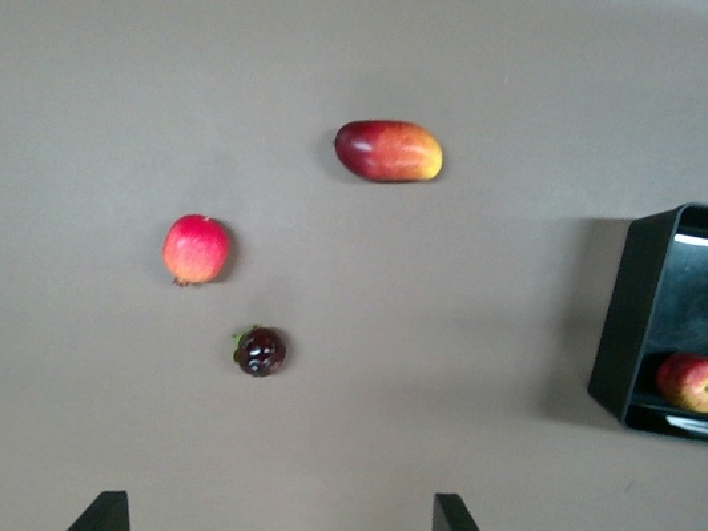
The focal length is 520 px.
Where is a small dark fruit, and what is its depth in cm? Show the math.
Location: (260, 346)
Edges: (259, 325), (259, 375)
Span in the image = 375 - 325 = 50 px
True span: about 6.1 cm
Depth = focal length * true span / span in the image = 520 * 6.1 / 50 = 63.4 cm
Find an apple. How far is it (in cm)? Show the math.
Location: (698, 382)
Edges: (695, 354), (695, 410)
Span in the image = 410 - 354 = 56 px
True span: about 6.3 cm
Depth = focal length * true span / span in the image = 520 * 6.3 / 56 = 58.5 cm
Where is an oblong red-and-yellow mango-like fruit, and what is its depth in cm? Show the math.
Location: (381, 149)
Edges: (336, 151), (442, 151)
Span in the image = 442 - 336 = 106 px
True span: about 11.8 cm
Depth = focal length * true span / span in the image = 520 * 11.8 / 106 = 57.9 cm
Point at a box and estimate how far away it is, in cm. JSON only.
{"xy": [671, 306], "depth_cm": 61.7}
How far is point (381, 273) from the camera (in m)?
0.635
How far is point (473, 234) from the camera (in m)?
0.621
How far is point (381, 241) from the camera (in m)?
0.630
